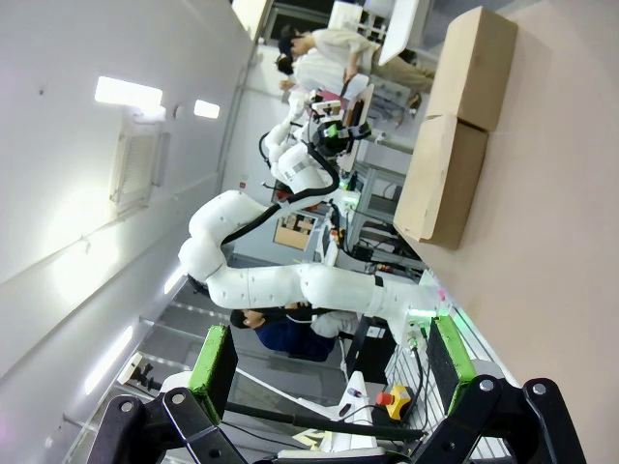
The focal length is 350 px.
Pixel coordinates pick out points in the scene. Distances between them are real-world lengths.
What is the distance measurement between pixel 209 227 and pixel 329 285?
0.33 metres

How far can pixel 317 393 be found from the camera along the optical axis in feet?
11.14

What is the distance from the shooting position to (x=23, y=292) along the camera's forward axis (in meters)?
1.61

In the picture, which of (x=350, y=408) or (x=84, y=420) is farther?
(x=84, y=420)

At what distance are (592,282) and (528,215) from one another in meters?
0.17

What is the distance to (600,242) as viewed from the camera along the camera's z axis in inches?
12.01

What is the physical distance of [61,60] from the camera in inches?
58.37

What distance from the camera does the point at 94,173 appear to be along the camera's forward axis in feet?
7.14

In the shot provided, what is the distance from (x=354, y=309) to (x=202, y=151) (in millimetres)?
3941

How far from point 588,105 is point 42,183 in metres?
2.34

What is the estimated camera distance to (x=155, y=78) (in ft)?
8.69

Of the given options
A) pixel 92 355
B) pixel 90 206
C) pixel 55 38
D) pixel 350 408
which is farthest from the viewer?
pixel 92 355

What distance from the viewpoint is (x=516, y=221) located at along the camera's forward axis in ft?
1.59

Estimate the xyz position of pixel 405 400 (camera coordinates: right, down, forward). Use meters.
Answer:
(0.268, 0.452, 0.896)

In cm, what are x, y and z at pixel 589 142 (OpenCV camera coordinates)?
(35.7, -12.4, 33.8)

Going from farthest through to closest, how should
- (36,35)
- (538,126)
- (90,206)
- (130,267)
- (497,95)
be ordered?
1. (130,267)
2. (90,206)
3. (36,35)
4. (497,95)
5. (538,126)

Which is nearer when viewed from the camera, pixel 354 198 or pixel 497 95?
pixel 497 95

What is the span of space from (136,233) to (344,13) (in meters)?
3.63

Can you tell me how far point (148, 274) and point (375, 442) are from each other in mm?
3366

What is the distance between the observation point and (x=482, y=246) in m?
0.57

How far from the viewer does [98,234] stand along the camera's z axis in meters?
2.39

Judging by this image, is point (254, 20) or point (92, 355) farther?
point (254, 20)

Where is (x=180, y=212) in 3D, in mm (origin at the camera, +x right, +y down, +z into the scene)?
(-1548, -326, 4032)
